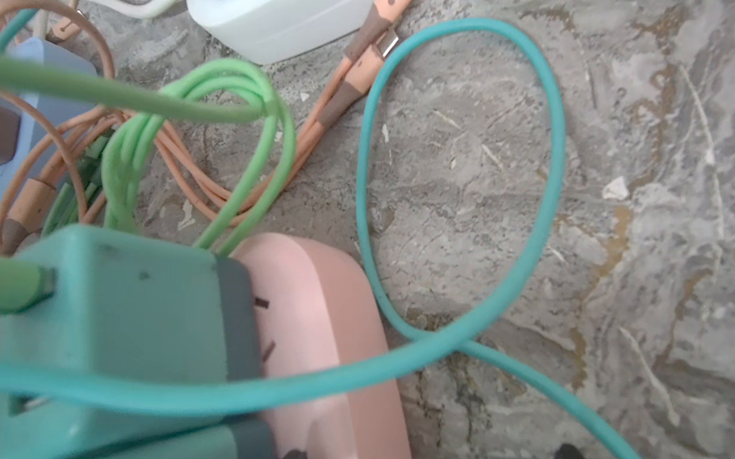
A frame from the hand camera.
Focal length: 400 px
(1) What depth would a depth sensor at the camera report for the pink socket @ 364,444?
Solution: approx. 0.091 m
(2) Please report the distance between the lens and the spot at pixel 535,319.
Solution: approx. 0.104 m
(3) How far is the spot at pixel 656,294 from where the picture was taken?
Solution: approx. 0.089 m
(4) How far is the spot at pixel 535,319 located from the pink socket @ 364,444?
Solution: approx. 0.053 m
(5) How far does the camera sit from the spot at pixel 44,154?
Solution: approx. 0.220 m
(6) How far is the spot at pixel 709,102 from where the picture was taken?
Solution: approx. 0.089 m
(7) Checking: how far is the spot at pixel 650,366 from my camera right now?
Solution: approx. 0.087 m
